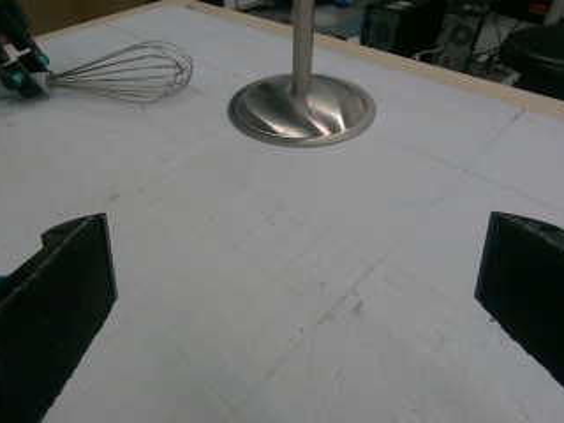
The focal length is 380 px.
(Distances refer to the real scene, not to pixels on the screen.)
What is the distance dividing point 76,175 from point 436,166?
0.981 ft

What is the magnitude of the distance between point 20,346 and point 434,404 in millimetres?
183

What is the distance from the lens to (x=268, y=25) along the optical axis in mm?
574

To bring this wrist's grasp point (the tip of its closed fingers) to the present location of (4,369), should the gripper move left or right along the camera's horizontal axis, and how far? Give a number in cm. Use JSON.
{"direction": "left", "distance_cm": 4.2}

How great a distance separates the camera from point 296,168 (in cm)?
31.8

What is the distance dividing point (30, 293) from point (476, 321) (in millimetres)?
219

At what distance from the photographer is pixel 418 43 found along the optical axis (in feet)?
5.37

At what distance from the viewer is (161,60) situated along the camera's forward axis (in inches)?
19.28

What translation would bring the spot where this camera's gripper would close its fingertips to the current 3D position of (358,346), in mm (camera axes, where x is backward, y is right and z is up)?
(-93, 40, -65)

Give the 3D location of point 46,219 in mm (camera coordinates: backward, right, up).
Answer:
(-275, -177, -6)

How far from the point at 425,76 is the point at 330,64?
0.358 feet

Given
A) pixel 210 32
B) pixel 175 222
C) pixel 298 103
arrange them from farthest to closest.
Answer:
pixel 210 32 → pixel 298 103 → pixel 175 222

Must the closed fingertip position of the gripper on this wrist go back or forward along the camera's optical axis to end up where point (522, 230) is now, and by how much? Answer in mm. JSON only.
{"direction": "back", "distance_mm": 33}

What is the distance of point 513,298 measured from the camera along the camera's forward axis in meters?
0.08

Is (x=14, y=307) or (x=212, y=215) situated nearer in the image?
(x=14, y=307)

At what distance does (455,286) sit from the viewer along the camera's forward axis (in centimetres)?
23.3

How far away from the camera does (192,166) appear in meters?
0.32

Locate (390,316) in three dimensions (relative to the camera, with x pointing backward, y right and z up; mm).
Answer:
(-219, 60, -59)

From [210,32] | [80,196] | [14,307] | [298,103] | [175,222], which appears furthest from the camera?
[210,32]

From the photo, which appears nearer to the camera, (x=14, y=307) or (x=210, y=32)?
(x=14, y=307)

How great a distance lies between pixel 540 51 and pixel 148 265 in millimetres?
1101

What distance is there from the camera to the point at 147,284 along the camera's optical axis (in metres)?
0.23

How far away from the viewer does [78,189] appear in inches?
11.85

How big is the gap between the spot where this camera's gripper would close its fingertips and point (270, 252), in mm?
141

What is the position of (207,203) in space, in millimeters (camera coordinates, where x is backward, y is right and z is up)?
(-287, -57, 6)

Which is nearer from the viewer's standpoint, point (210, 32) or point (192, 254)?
point (192, 254)

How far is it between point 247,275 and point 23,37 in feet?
1.25
